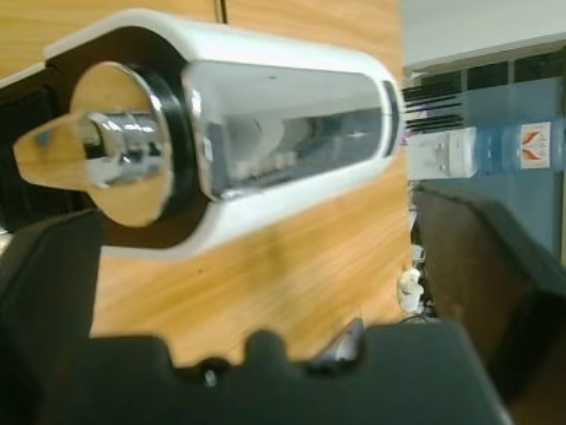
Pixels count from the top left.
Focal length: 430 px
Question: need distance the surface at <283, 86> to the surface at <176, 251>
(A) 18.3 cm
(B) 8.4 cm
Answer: B

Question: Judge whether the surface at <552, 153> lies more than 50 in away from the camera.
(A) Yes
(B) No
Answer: A

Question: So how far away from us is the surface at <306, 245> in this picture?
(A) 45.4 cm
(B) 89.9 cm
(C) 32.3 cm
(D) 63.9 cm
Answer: D

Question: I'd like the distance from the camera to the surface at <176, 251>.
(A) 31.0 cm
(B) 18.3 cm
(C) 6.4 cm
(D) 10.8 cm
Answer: B

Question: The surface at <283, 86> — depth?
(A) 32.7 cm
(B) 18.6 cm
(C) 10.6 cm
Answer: B

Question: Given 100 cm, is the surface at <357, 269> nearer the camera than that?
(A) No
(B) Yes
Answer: B

